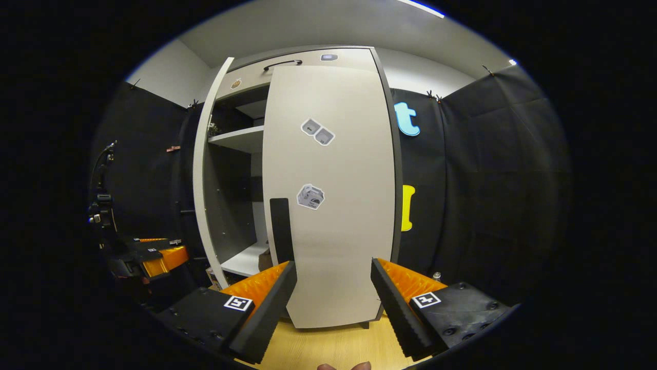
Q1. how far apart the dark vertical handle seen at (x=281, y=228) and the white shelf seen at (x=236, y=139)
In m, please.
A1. 0.325 m

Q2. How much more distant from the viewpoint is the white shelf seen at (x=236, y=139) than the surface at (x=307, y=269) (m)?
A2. 0.091 m

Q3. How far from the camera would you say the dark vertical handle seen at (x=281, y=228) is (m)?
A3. 0.283 m

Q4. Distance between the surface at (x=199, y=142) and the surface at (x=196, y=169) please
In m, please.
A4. 0.085 m

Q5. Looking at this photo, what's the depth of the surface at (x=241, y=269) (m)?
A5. 0.394 m

